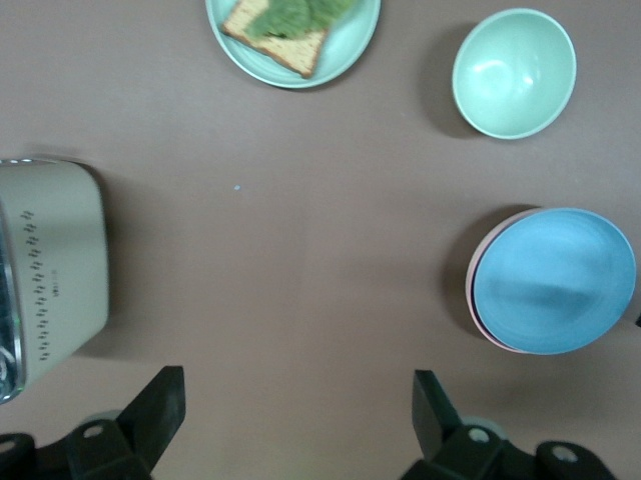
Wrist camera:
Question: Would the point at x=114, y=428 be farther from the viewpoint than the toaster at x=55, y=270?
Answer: no

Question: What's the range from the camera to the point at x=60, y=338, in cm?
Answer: About 44.3 centimeters.

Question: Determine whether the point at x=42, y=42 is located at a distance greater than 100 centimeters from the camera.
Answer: no

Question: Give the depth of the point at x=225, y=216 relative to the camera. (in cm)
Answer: About 52.7 centimeters.

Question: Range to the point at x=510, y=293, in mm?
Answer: Roughly 529 millimeters from the viewpoint.

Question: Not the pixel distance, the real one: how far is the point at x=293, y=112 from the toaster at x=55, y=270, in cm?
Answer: It comes to 33.2 centimeters.

